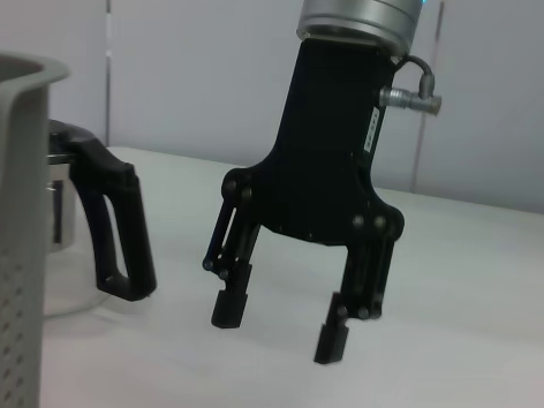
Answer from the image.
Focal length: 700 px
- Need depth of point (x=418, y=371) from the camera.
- The camera is 46.7 cm from point (x=418, y=371).
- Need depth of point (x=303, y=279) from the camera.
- The camera is 58.2 cm from point (x=303, y=279).
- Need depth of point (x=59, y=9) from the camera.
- The camera is 81.7 cm from point (x=59, y=9).
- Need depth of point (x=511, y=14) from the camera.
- The camera is 77.3 cm from point (x=511, y=14).
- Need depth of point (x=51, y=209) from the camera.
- The camera is 48.0 cm from point (x=51, y=209).
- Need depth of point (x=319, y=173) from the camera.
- The camera is 32.5 cm from point (x=319, y=173).
